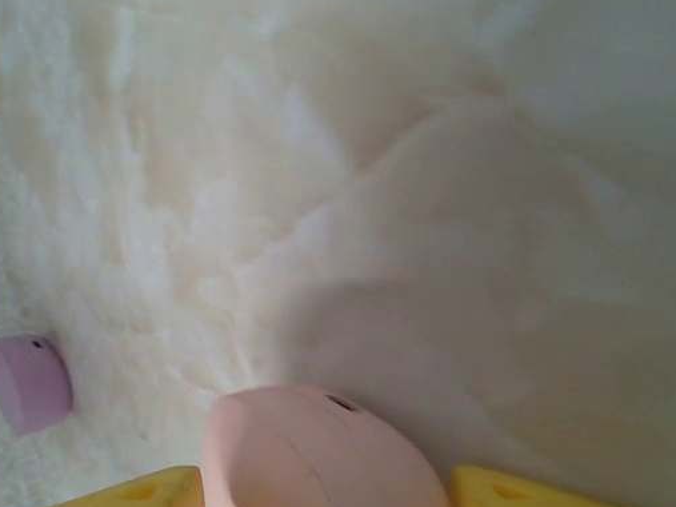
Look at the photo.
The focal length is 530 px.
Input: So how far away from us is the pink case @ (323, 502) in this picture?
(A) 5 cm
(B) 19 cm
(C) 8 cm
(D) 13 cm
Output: C
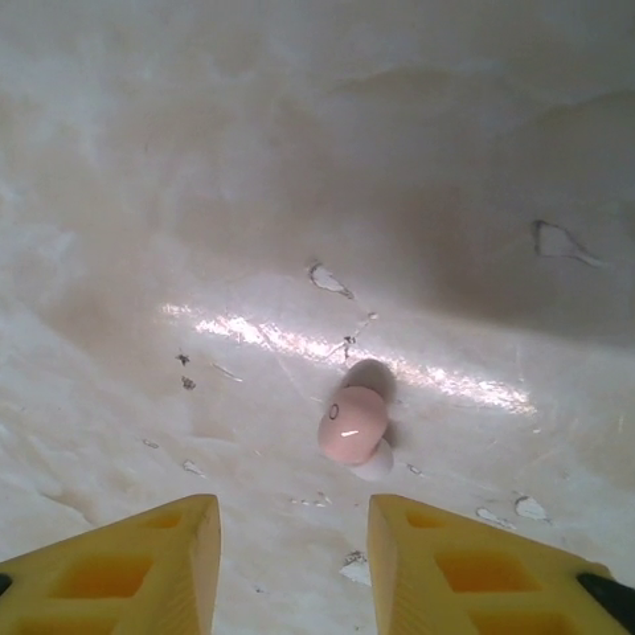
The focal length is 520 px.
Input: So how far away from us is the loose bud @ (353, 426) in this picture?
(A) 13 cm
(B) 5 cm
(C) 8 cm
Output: A
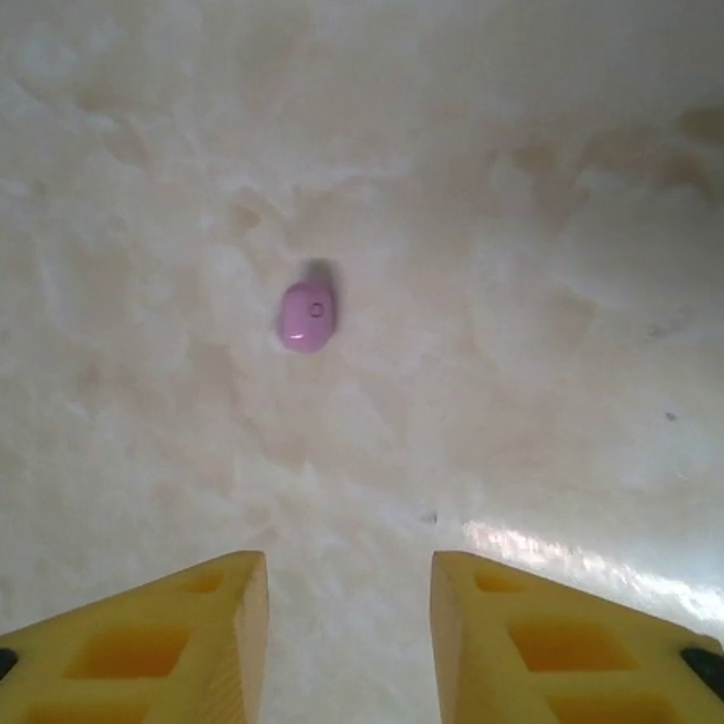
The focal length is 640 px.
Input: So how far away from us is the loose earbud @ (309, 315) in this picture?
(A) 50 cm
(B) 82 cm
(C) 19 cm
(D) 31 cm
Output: C
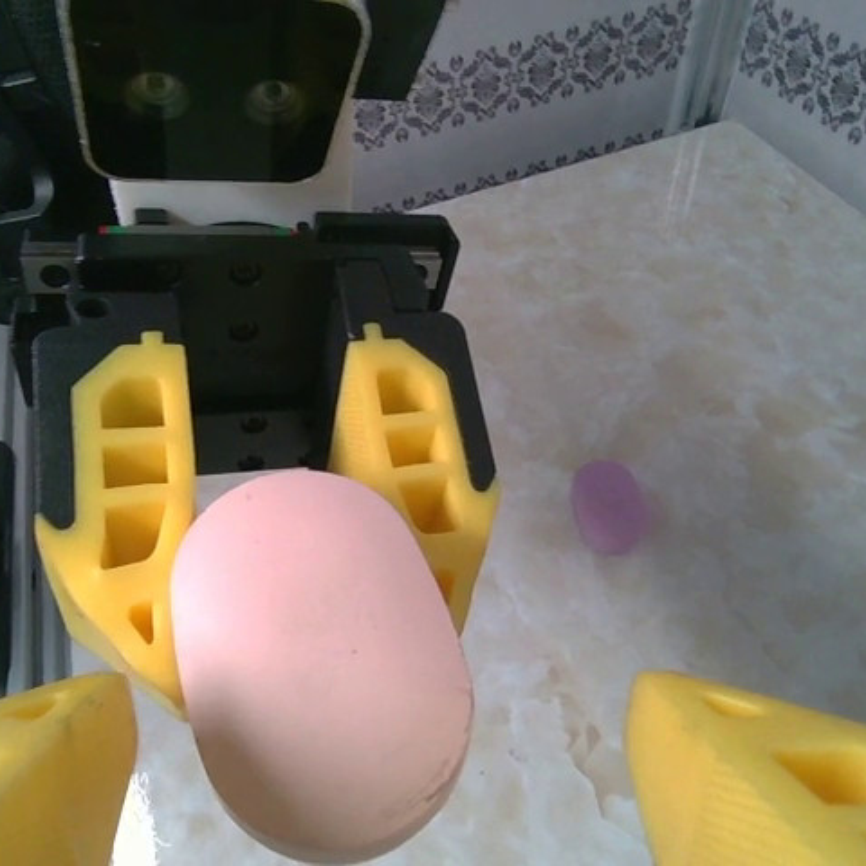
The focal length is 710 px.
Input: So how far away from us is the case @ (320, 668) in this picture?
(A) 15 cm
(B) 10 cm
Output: B
